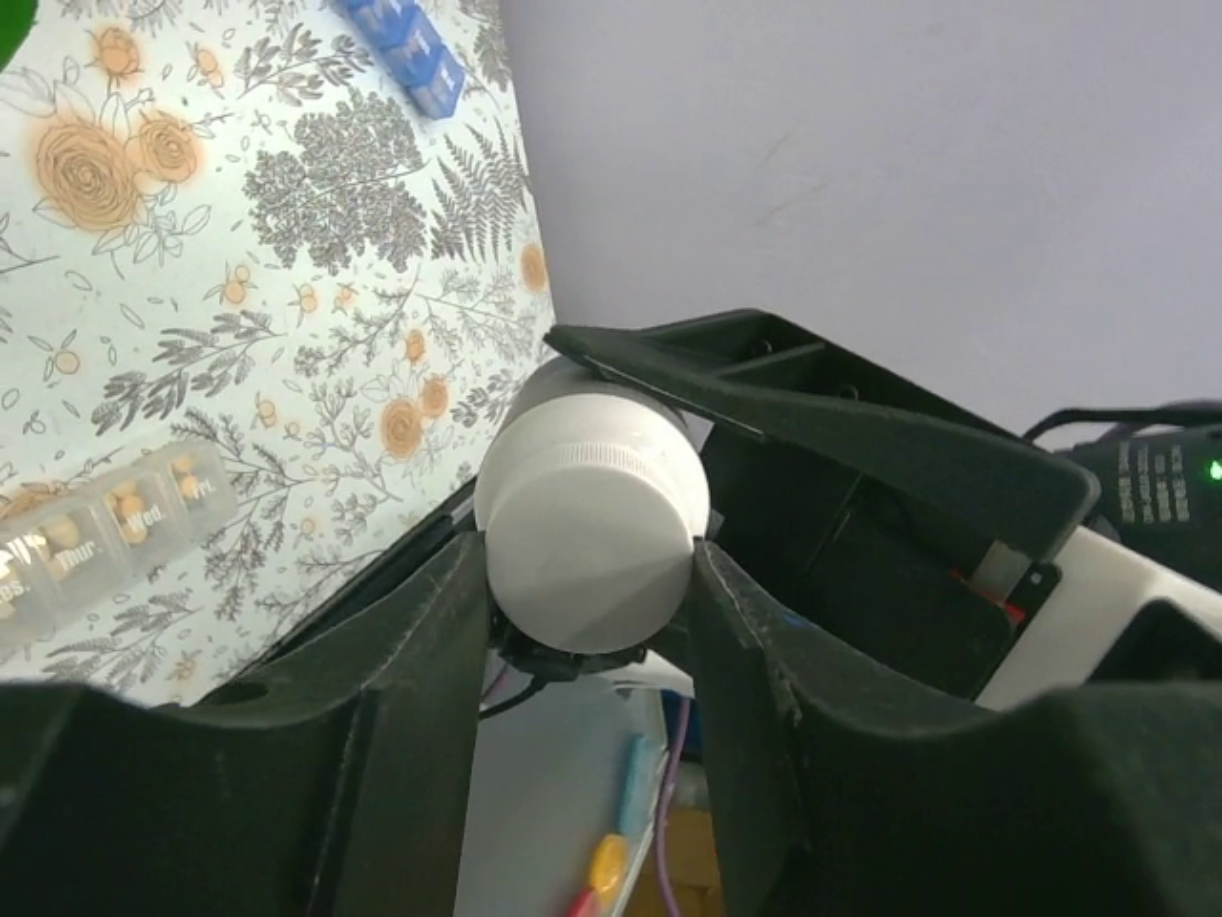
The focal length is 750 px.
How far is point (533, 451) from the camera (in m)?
0.14
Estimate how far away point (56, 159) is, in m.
0.29
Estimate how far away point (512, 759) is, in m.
0.62
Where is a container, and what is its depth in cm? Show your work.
Location: (115, 526)
Opposite edges: (76, 486), (125, 588)
Span in the image = √((125 − 76)² + (588 − 486)²) = 113 px
Actual span ≈ 4.4 cm
Distance = focal length × actual span / span in the image = 750 × 4.4 / 113 = 29.2 cm
